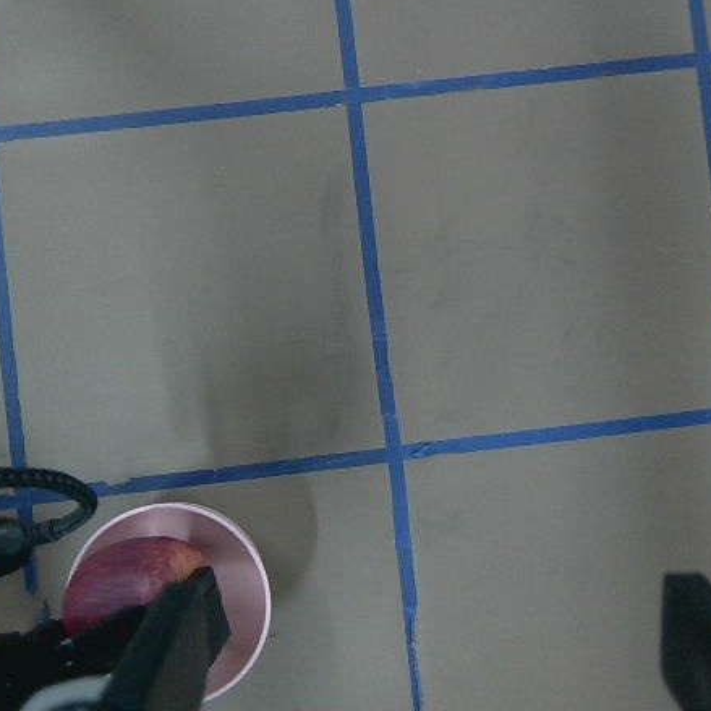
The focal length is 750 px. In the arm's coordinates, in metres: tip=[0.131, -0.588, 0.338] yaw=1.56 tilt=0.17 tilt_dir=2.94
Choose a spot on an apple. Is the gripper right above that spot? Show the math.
Apple: at (127, 574)
Where the gripper would land: (380, 446)
Gap right in the image ≈ -0.142 m
Gap up in the image ≈ -0.060 m
Image right, in the arm's axes = (cos(yaw), sin(yaw)) = (cos(1.56), sin(1.56)) = (0.011, 1.000)
Image up, in the arm's axes = (-sin(yaw), cos(yaw)) = (-1.000, 0.011)
Move = gap right × image right + gap up × image up = -0.142 × (0.011, 1.000) + (-0.060) × (-1.000, 0.011) = (0.058, -0.143) m
New position = tip + move = (0.131, -0.588) + (0.058, -0.143) = (0.189, -0.731) m
Distance to move = √(0.058² + (-0.143)²) = 0.154 m
Lined up (within 0.02 m)? 0.154 ≥ 0.02, so no
